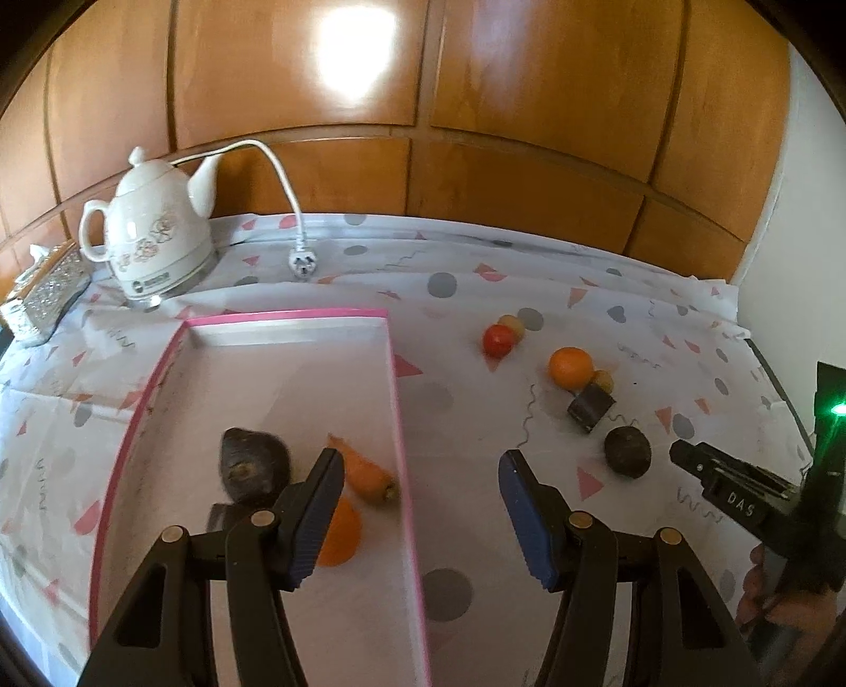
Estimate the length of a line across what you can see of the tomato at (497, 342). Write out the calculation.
Real size ≈ 3.0 cm
Edges: (490, 356), (506, 326)
Size in the image = √((506 - 490)² + (356 - 326)²) = 34 px
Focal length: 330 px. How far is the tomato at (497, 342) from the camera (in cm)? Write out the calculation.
Depth = focal length · real size / size in the image = 330 · 3.0 / 34 = 29.1 cm
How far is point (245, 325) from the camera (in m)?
0.243
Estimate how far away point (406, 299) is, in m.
0.318
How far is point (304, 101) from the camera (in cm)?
29.6
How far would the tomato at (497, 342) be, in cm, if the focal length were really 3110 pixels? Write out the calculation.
Depth = focal length · real size / size in the image = 3110 · 3.0 / 34 = 274.4 cm
